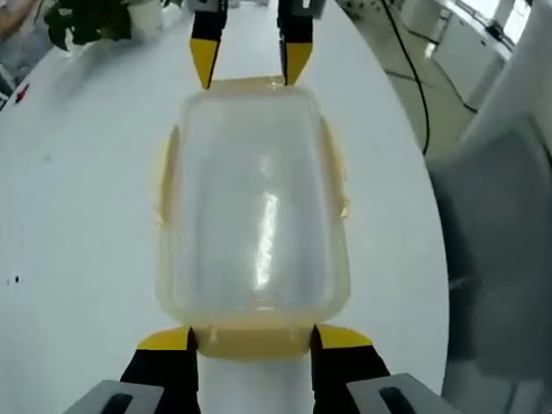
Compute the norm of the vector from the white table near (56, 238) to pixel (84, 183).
They're about 87 millimeters apart.
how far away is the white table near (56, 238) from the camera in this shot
It's 213 millimeters away.
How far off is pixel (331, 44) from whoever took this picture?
I'd estimate 407 millimeters.
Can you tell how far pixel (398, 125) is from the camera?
That's 320 millimeters.
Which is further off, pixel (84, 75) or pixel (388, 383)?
I think pixel (84, 75).
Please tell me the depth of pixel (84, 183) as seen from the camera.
Its depth is about 249 millimeters.
